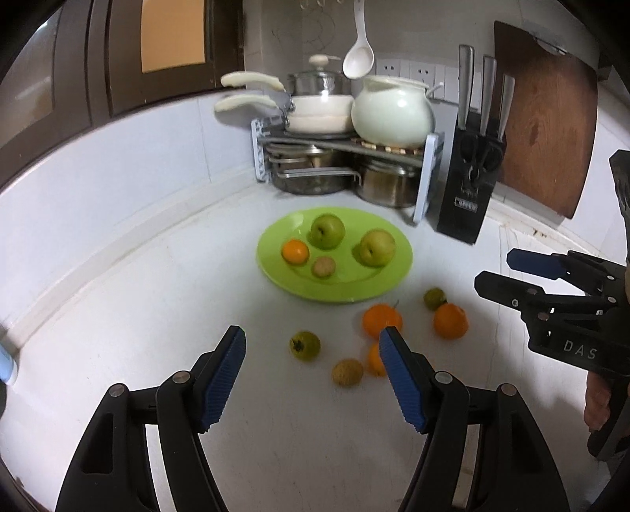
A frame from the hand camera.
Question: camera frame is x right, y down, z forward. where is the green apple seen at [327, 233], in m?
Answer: (0.020, -0.046, 0.333)

